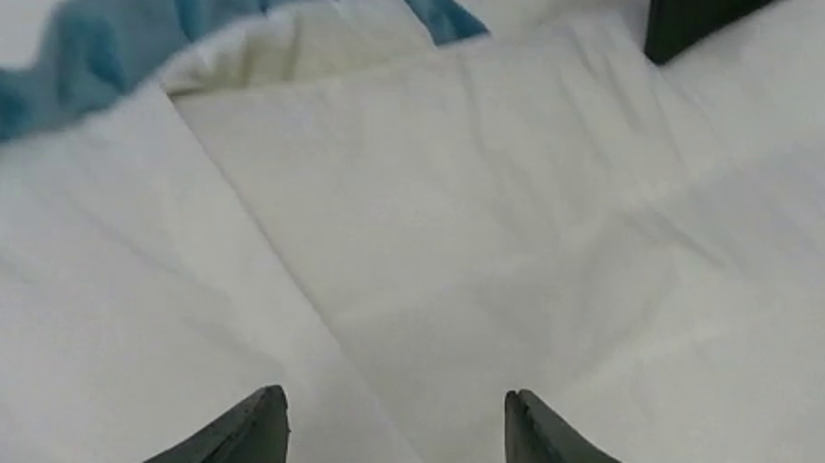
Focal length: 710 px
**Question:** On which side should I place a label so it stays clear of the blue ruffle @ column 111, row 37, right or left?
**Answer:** Right.

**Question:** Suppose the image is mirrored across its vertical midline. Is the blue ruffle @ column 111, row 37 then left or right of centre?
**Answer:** Right.

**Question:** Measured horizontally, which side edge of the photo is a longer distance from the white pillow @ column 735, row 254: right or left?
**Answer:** Left.

